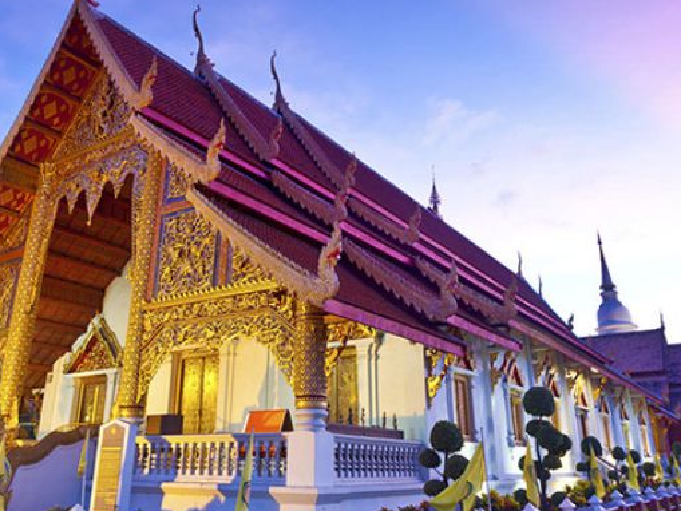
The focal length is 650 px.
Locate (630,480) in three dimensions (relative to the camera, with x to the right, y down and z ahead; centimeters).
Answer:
(588, 453, 1336)

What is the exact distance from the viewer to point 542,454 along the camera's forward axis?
14.7 metres

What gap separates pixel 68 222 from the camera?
12738mm

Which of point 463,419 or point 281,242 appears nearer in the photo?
point 281,242

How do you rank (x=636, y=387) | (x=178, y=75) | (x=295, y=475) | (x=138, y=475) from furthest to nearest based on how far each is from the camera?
(x=636, y=387), (x=178, y=75), (x=138, y=475), (x=295, y=475)

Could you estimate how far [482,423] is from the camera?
488 inches

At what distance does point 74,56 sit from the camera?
1127 cm

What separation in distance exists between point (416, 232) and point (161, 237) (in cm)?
569

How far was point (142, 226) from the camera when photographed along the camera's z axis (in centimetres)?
971

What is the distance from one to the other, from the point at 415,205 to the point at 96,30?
10.7 meters

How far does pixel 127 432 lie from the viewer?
8.56 metres

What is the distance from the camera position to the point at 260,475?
7.54 meters

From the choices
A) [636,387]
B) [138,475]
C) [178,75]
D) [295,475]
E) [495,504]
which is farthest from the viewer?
[636,387]

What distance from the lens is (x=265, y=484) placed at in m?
7.41

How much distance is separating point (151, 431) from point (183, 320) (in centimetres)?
343

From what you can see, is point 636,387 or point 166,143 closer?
point 166,143

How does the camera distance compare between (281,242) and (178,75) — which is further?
(178,75)

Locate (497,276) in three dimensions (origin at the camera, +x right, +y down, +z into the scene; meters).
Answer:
(4.77, 0.61, 19.66)

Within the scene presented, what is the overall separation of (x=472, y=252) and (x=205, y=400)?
10736mm

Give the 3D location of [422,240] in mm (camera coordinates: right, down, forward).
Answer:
(1897, -376, 14990)

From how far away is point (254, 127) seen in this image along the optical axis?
39.1 ft

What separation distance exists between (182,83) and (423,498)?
8135 mm

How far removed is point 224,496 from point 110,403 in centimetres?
658
